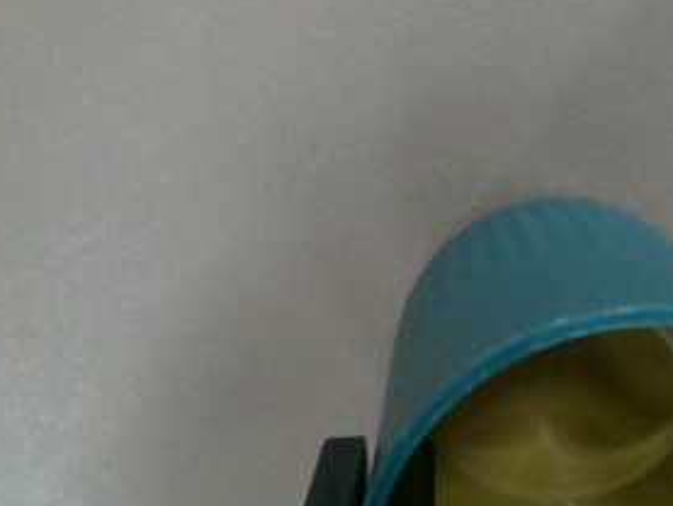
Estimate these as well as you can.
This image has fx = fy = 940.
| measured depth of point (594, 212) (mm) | 199 |
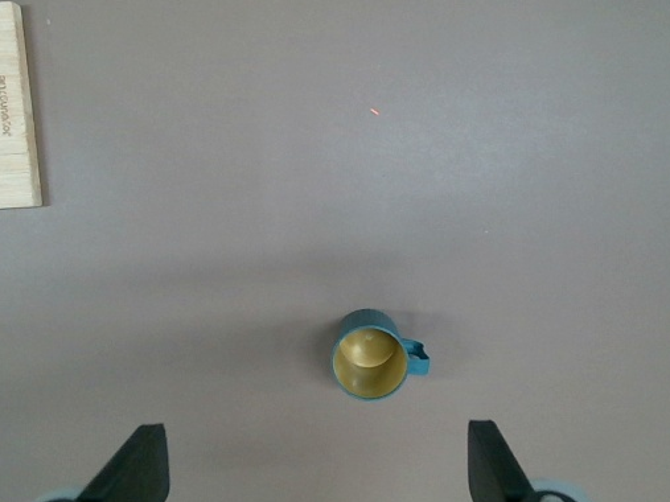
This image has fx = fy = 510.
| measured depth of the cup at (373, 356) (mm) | 627 |
